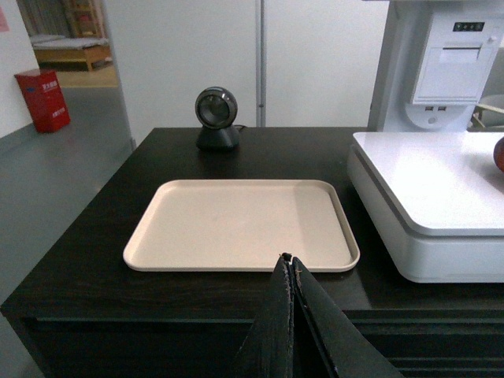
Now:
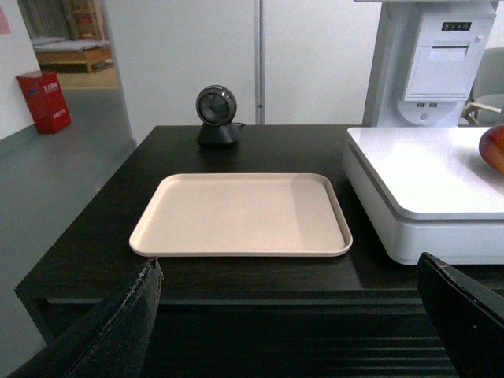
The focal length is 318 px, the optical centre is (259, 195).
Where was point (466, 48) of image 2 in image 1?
[478, 49]
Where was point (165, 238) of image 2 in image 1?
[162, 250]
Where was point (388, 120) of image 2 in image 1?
[395, 125]
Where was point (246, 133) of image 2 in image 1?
[246, 136]
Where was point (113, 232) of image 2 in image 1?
[106, 243]
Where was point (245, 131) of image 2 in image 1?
[246, 133]
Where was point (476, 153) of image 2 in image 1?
[490, 162]
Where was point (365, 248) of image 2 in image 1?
[373, 263]
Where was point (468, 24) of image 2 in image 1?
[481, 24]
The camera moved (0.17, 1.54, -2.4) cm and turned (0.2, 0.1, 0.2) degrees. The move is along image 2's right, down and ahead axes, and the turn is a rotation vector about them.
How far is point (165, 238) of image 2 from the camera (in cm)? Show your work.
In image 1: (162, 250)
Lens distortion: small
With the camera's turn undone = (162, 250) rotated by (-0.2, -0.1, -0.2) degrees = (162, 252)
Disparity in y = 252 - 238 = 14 px
Pixels from centre = 252 - 195 = 57 px
Depth = (focal length * move down - pixels from centre * move ahead) / disparity = (318 * 1.54 - 57 * (-2.4)) / 14 = (489.72 - (-136.8)) / 14 = 626.52 / 14 = 44.8 cm
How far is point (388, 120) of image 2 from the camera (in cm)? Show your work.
In image 1: (395, 125)
Lens distortion: small
With the camera's turn undone = (395, 125) rotated by (-0.2, -0.1, -0.2) degrees = (394, 126)
Disparity in x = 394 - 388 = 6 px, too small to triangulate
Depth ≈ 65.2 cm
